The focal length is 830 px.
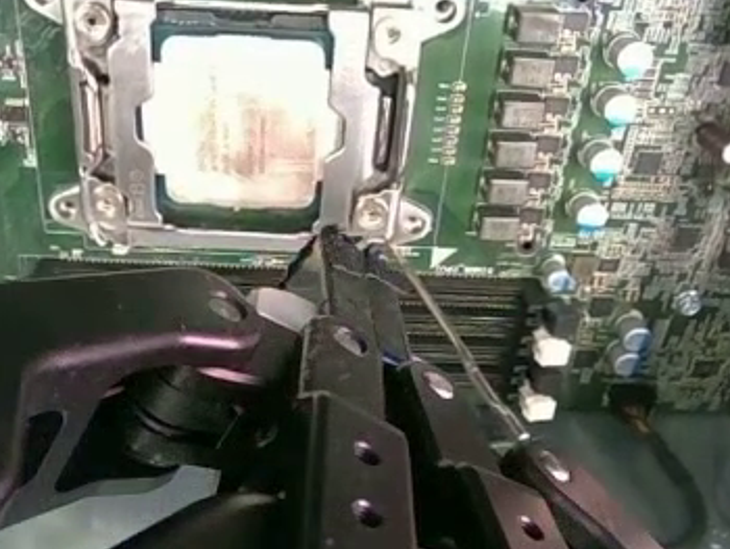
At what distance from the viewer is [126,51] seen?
0.630ft

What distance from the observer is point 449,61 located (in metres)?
0.206

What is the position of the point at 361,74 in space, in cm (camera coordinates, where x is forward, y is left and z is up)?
(19.9, 0.1, 4.7)

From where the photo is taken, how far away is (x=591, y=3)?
0.664 ft

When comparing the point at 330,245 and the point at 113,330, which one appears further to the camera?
the point at 330,245

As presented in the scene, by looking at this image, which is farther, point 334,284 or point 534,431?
point 534,431

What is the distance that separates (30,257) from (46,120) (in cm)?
4.1

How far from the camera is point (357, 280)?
0.148 metres

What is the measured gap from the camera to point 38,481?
0.089 meters

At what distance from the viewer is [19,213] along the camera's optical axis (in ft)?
0.714

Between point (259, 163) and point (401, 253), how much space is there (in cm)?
4.9

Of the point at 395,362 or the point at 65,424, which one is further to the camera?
the point at 395,362

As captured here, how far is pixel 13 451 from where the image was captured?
2.71 inches

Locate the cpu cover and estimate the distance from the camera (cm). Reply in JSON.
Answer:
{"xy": [107, 103], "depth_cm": 19.9}

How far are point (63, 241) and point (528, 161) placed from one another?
125 millimetres

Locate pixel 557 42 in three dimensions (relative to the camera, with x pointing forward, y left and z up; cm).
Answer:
(20.5, -4.5, 5.5)

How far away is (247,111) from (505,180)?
0.222 feet

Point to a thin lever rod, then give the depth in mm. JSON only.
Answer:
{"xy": [449, 332], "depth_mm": 238}

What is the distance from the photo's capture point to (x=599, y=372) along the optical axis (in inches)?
10.20
